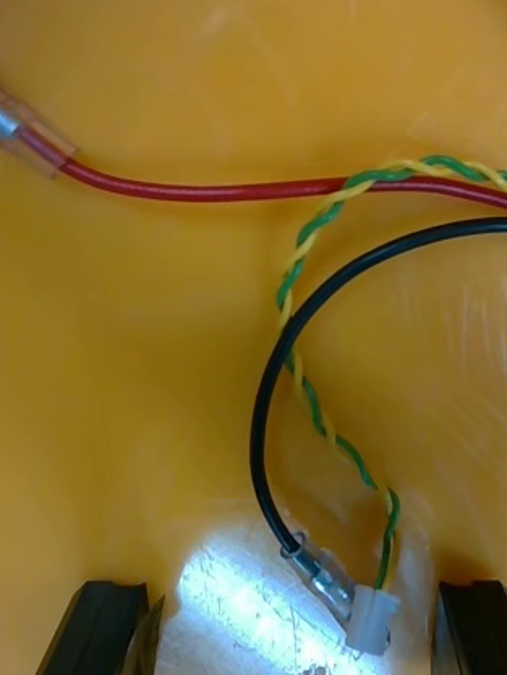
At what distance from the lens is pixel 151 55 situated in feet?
0.24

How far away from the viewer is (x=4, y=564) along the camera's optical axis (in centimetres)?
10.4

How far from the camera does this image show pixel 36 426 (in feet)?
0.31

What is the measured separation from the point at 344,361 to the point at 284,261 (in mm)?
16

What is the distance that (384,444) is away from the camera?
0.303 ft

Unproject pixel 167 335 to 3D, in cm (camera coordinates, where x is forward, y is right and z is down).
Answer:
(8.8, -1.1, 0.0)

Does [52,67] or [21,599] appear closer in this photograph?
[52,67]

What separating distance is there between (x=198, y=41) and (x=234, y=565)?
0.08 meters

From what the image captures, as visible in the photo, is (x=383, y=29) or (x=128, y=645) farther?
(x=128, y=645)

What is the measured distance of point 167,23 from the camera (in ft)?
0.24

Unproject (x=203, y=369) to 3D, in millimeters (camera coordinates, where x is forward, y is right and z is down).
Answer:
(89, -7, 4)

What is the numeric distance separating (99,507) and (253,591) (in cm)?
2.8

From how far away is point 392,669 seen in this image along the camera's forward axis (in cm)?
10.9

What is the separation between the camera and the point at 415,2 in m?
0.07

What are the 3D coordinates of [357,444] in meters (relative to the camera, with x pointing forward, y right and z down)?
(0.093, 0.015, 0.015)

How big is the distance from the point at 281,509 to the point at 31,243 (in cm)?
5.2

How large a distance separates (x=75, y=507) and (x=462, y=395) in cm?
5.9

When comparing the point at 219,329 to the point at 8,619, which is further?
the point at 8,619

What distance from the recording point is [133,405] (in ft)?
0.30

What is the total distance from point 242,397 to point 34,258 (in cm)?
3.3

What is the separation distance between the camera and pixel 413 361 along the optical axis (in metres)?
0.09
